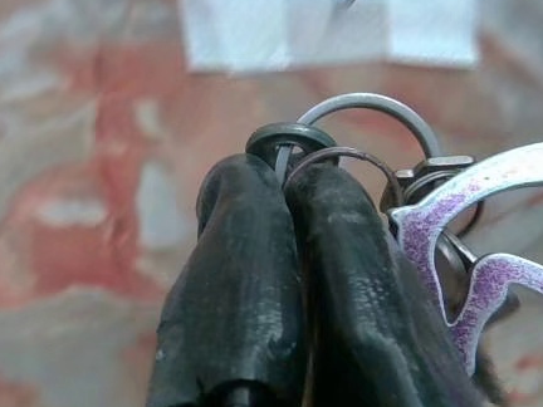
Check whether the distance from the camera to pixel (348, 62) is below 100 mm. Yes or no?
no
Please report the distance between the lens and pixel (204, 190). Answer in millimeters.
approximately 89 mm
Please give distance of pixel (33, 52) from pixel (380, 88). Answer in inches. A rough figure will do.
approximately 5 in
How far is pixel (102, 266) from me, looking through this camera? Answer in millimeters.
approximately 191 mm
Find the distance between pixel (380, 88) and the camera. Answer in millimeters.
approximately 183 mm
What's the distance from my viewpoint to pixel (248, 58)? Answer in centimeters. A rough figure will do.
approximately 17 cm
